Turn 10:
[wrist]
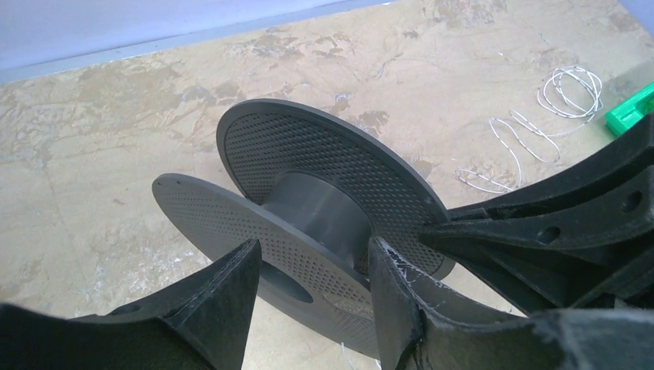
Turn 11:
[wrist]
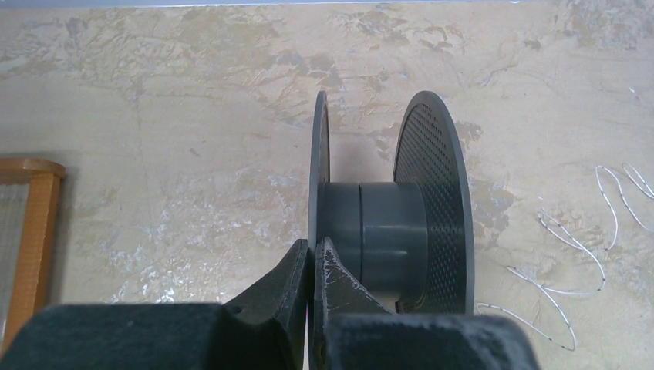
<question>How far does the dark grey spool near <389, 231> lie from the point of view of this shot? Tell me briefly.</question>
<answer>Approximately 185 millimetres.</answer>
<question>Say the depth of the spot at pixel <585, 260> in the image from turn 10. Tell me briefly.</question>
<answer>Approximately 139 millimetres.</answer>
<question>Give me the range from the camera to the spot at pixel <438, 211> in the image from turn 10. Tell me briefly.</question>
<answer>The spot at pixel <438, 211> in the image from turn 10 sits about 182 millimetres away.</answer>
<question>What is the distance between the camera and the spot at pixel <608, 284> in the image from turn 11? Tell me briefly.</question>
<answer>Its depth is about 343 millimetres.</answer>
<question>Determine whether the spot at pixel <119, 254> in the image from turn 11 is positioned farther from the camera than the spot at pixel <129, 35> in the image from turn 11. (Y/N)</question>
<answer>N.</answer>
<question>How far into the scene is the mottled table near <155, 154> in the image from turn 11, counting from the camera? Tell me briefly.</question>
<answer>I'd say 338 millimetres.</answer>
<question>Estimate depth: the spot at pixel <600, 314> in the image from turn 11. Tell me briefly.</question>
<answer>Its depth is about 334 millimetres.</answer>
